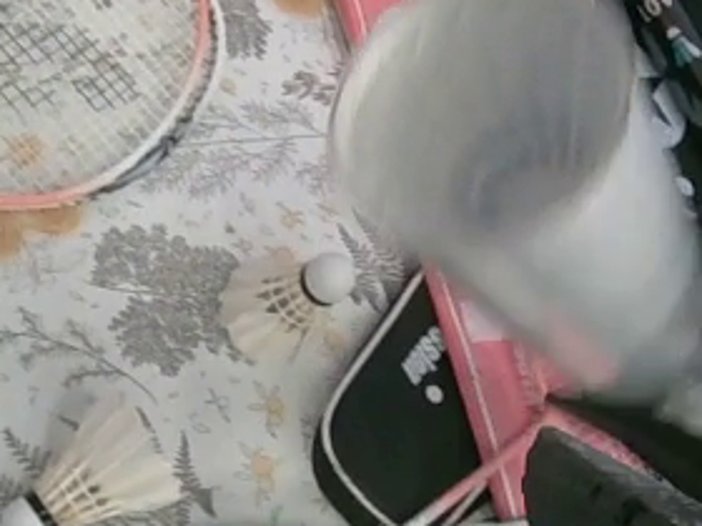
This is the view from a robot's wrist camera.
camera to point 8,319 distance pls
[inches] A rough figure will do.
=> 20 in
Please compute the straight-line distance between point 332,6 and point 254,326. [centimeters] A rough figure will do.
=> 27 cm
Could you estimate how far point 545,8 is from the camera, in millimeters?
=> 207 mm
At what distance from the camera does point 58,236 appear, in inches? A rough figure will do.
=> 21 in
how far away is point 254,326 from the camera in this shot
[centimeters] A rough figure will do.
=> 54 cm
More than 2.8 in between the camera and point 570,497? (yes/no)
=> yes
